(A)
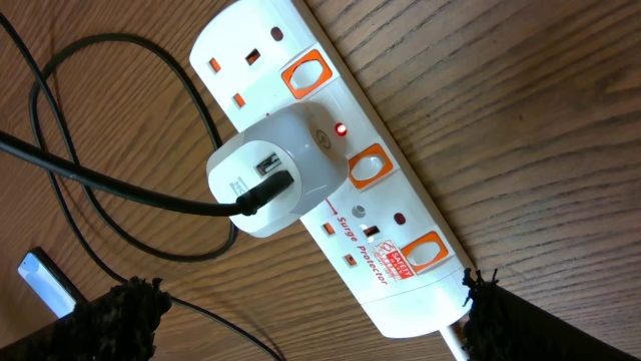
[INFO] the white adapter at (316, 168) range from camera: 5.4 in
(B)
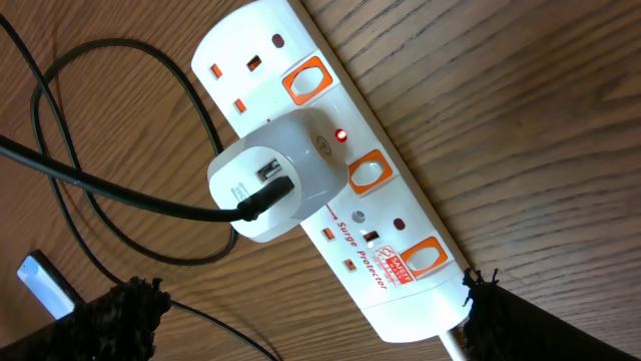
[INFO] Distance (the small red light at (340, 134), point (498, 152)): 3.1 in
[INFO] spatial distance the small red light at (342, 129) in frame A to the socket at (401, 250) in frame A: 2.8 in
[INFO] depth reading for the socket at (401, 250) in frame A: 6.8 in
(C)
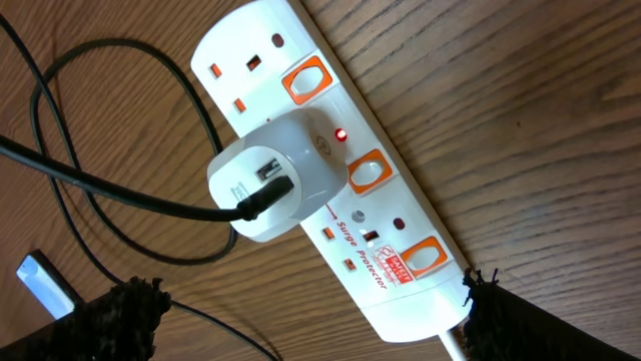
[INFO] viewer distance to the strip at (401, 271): 7.0 in
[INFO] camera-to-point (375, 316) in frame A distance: 7.7 in
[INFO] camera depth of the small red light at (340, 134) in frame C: 6.3 in
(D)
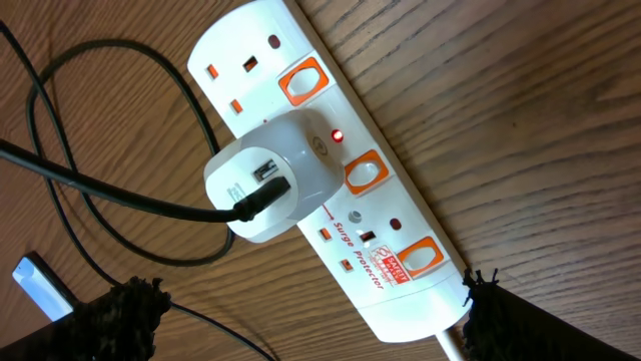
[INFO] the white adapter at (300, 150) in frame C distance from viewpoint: 5.4 in
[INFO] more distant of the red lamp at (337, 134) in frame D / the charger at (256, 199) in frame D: The red lamp
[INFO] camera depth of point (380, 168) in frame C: 6.4 in
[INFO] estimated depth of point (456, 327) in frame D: 7.9 in
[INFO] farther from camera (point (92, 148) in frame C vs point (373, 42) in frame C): Point (92, 148) in frame C
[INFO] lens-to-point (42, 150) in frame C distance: 11.8 in
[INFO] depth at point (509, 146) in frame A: 6.2 in
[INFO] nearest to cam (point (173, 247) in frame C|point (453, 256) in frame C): Point (453, 256) in frame C
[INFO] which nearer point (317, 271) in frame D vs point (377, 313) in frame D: Point (377, 313) in frame D
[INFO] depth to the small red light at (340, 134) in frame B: 6.3 in
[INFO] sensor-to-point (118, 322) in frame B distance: 3.0 in
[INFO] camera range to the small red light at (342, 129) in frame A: 6.3 in
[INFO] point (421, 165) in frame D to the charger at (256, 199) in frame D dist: 3.8 in
